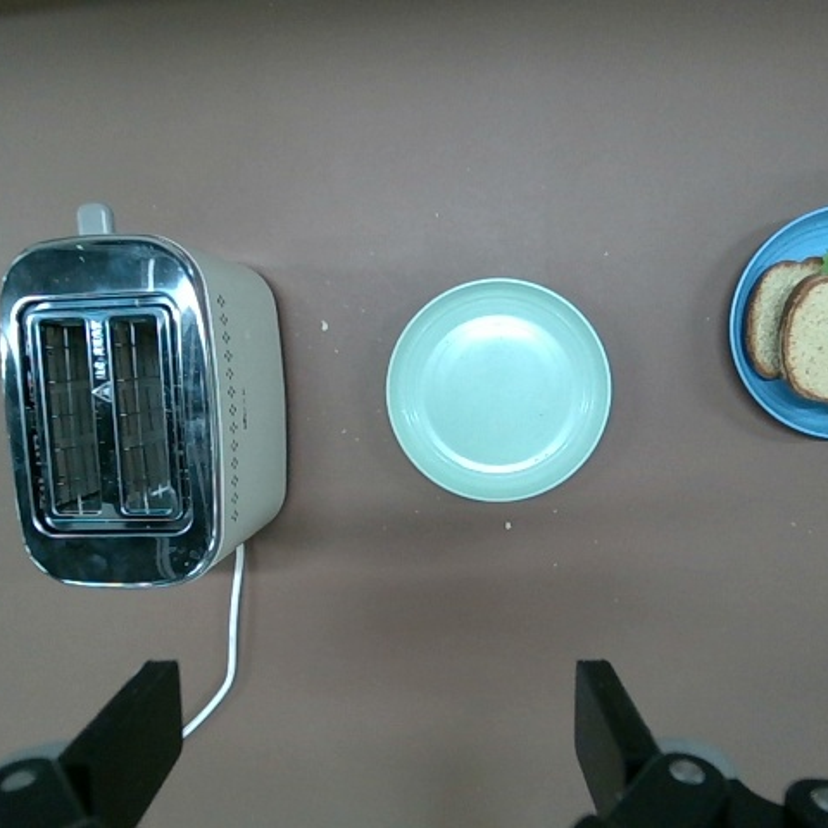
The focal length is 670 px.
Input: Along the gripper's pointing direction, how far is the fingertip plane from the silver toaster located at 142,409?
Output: Around 32.5 centimetres.
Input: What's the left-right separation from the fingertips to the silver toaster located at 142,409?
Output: Left: 19.5 centimetres.
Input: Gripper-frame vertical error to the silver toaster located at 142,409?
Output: Up: 4.3 centimetres.
